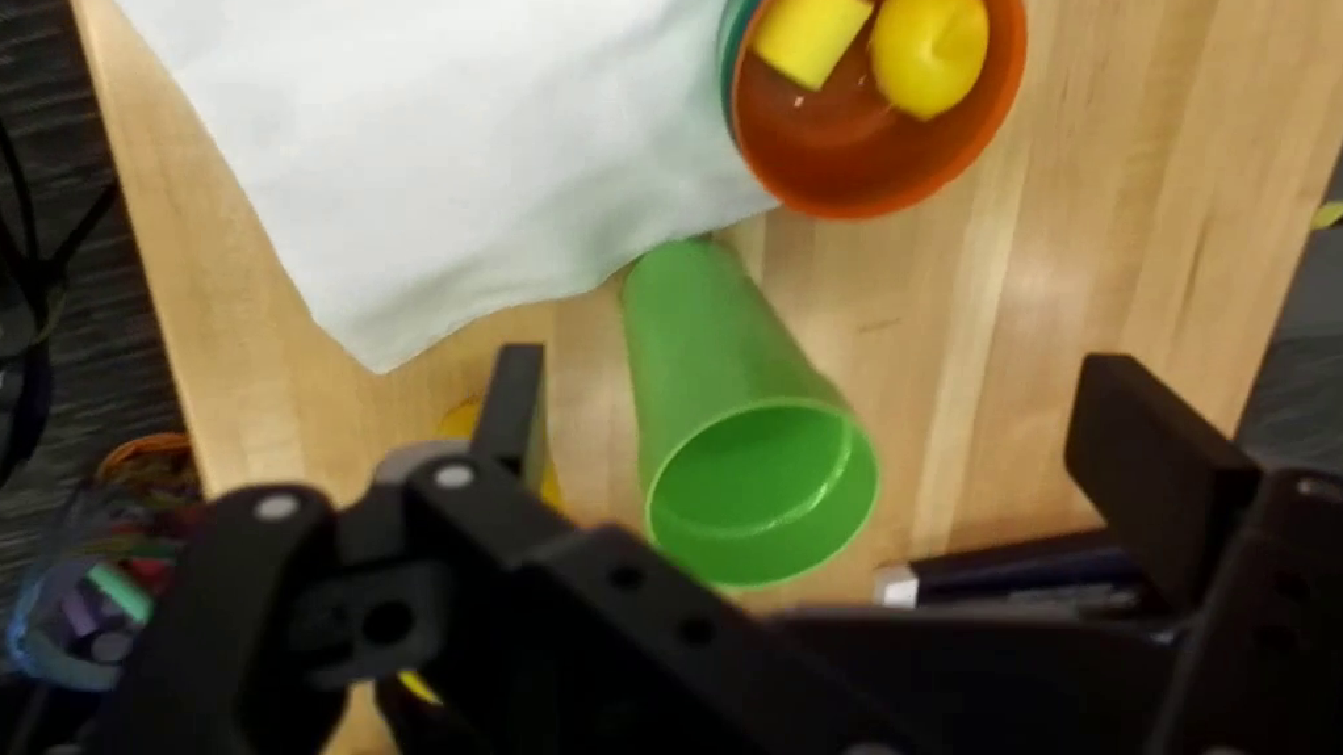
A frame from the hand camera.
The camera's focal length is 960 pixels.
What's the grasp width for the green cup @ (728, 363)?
I'd estimate 8.1 cm.

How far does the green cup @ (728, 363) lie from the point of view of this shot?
About 37.3 cm from the camera.

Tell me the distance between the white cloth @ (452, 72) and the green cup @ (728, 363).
It's about 16.8 cm.

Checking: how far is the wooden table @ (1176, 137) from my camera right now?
That's 48.6 cm.

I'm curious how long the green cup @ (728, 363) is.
I'd put the green cup @ (728, 363) at 15.3 cm.

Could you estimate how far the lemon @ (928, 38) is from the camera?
37.9 cm, roughly.

